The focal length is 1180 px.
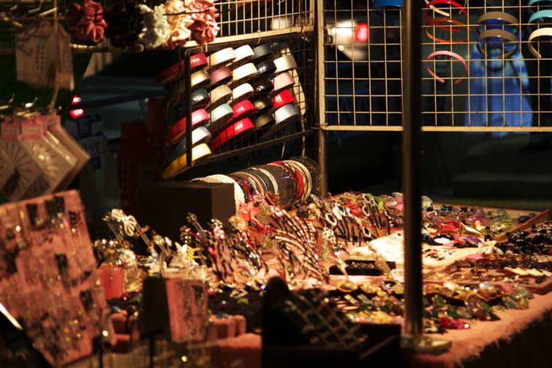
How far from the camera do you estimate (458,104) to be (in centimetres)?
1263

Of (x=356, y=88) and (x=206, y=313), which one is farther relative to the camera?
(x=356, y=88)

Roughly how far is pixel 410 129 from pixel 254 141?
2.25 meters

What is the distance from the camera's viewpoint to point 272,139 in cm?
521

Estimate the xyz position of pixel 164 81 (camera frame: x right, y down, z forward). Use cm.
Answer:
(-41, -38, 437)

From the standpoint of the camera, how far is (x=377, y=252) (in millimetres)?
4234

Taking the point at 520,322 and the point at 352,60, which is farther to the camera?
the point at 352,60

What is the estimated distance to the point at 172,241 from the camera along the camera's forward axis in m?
4.26

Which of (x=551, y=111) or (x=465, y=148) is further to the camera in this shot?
(x=465, y=148)

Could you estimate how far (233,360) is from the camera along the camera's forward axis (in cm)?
312

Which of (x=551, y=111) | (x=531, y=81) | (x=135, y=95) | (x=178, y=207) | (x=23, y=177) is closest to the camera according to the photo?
(x=23, y=177)

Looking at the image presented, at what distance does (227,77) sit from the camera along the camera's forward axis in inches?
182

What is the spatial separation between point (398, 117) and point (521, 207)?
12.0 ft

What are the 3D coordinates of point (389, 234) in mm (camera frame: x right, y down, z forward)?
(458, 204, 4792)

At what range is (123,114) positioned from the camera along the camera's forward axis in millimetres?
11427

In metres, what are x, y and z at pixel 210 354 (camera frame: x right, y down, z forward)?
(-0.15, 0.40, 2.80)

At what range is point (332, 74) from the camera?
19.1ft

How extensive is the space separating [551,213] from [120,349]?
24.1ft

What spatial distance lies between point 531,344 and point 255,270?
0.98 meters

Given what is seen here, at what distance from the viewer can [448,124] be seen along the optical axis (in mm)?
13570

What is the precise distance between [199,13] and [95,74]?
798cm

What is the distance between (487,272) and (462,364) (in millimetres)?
970

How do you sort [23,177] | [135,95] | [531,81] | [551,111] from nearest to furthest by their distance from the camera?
1. [23,177]
2. [551,111]
3. [135,95]
4. [531,81]
